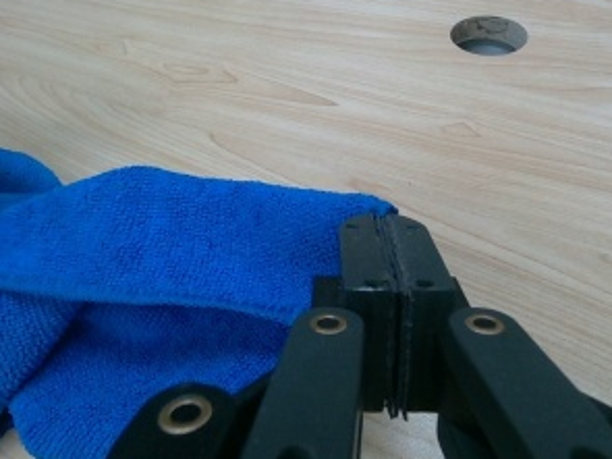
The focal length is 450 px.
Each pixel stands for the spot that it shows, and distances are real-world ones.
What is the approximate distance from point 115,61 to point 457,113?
0.794 feet

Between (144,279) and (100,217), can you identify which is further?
(100,217)

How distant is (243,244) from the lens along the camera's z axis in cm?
12.7

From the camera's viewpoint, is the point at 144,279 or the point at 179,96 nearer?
the point at 144,279

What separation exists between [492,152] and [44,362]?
216 millimetres

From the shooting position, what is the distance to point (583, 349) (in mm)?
160

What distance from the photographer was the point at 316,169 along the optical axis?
0.773ft

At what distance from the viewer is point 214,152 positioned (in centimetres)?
25.4

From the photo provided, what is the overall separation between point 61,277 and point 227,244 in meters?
0.05

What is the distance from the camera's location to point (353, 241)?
0.312 feet

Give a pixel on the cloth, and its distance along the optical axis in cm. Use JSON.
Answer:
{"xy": [158, 246], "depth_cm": 13.7}

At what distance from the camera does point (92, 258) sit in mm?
141

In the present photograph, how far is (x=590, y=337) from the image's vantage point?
6.37 inches

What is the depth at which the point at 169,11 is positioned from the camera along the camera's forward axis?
36.5 cm

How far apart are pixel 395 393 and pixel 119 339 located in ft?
0.41

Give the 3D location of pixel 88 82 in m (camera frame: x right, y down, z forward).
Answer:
(-0.148, -0.101, 0.316)

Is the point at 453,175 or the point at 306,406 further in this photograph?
the point at 453,175

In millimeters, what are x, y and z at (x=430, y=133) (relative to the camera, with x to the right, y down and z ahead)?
(68, -52, 239)
